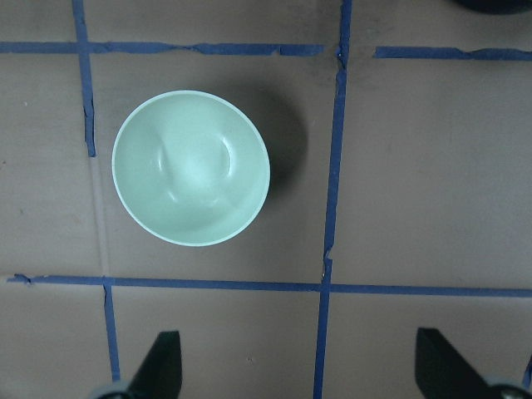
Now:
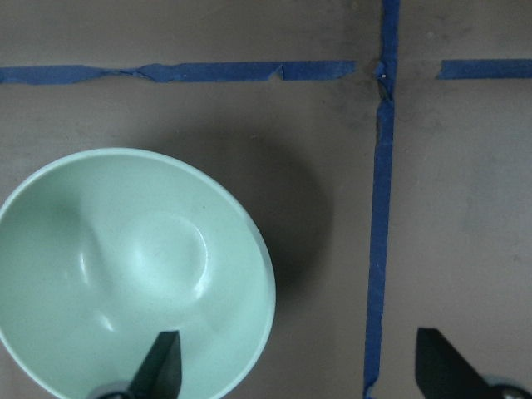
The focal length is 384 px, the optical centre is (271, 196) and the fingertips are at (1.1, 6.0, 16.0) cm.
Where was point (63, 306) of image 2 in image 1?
[149, 184]
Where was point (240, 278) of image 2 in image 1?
[250, 173]
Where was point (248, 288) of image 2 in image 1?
[255, 178]
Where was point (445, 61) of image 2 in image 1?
[378, 46]
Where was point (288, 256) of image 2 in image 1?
[279, 165]
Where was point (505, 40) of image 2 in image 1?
[414, 35]
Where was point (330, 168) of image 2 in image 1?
[307, 110]
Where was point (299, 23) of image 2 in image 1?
[291, 21]
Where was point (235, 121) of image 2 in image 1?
[251, 79]
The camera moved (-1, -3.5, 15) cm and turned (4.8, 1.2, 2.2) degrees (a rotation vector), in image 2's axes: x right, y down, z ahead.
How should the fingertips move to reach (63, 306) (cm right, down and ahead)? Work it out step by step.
Match in image 1: (149, 184)
Lens distortion: small
Corrected for the turn = (149, 184) rotated by (-4.8, -1.2, -2.2) degrees = (140, 221)
Shift in y = 221 − 306 = -85 px
Pixels from centre = 221 − 196 = 25 px
Depth = (focal length × move down − pixels from centre × move ahead) ÷ shift = (384 × (-3.5) − 25 × 15) ÷ (-85) = (-1344 − 375) ÷ (-85) = -1719 ÷ (-85) = 20.2 cm
Right of the camera = (x − centre x) × depth ÷ focal length = (63 − 271) × 20.2 ÷ 384 = -10.9 cm
Down from the camera = (y − centre y) × depth ÷ focal length = (306 − 196) × 20.2 ÷ 384 = 5.8 cm
From the fingertips = (right, down, depth) − fingertips = (-10.9, 5.8, 20.2) − (1.1, 6.0, 16.0) = (-12.0, -0.2, 4.2) cm
Between the fingers? no
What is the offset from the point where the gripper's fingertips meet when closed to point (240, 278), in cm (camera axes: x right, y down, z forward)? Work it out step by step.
Match in image 1: (250, 173)
Lens distortion: small
Corrected for the turn = (250, 173) rotated by (-4.8, -1.2, -2.2) degrees = (242, 206)
Shift in y = 206 − 278 = -72 px
Pixels from centre = 206 − 196 = 10 px
Depth = (focal length × move down − pixels from centre × move ahead) ÷ shift = (384 × (-3.5) − 10 × 15) ÷ (-72) = (-1344 − 150) ÷ (-72) = -1494 ÷ (-72) = 20.8 cm
Right of the camera = (x − centre x) × depth ÷ focal length = (240 − 271) × 20.8 ÷ 384 = -1.7 cm
Down from the camera = (y − centre y) × depth ÷ focal length = (278 − 196) × 20.8 ÷ 384 = 4.4 cm
From the fingertips = (right, down, depth) − fingertips = (-1.7, 4.4, 20.8) − (1.1, 6.0, 16.0) = (-2.8, -1.6, 4.8) cm
Between the fingers? no
